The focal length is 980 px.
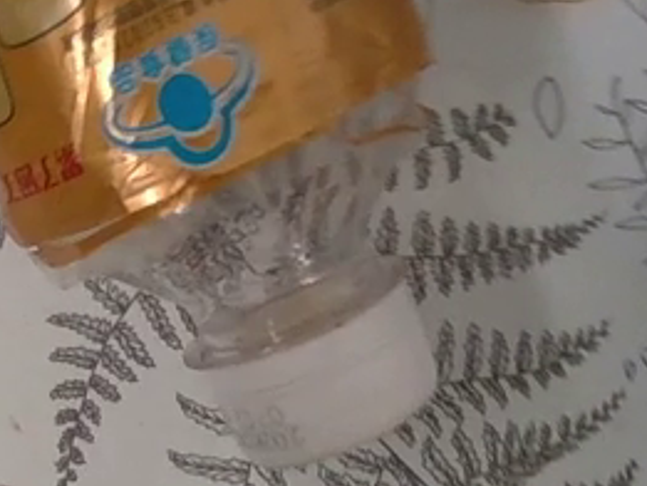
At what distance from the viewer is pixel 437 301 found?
16.5cm

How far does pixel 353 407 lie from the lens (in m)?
0.12

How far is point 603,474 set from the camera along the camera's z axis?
17.1cm

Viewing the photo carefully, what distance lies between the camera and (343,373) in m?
0.12

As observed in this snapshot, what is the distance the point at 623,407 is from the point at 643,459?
1.0cm

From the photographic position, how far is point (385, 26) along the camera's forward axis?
0.11m

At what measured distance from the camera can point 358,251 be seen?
0.12m

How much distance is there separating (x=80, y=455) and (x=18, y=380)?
16 mm

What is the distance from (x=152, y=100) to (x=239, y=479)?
8.3 cm

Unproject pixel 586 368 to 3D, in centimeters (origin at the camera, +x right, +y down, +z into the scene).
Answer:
(4.4, 2.2, 16.9)

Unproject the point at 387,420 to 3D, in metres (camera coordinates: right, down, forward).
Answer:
(0.008, 0.023, 0.123)

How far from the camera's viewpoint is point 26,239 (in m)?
0.11

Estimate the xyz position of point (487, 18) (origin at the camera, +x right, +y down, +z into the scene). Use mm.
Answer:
(25, -35, 162)

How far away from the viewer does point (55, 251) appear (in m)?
0.11

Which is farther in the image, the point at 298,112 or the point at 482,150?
the point at 482,150

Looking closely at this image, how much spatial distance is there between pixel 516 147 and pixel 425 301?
0.03 m

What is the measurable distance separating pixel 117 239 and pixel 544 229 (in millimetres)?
84

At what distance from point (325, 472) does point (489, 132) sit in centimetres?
6.2

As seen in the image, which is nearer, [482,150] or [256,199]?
[256,199]

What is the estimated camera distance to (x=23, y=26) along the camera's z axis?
9.9cm
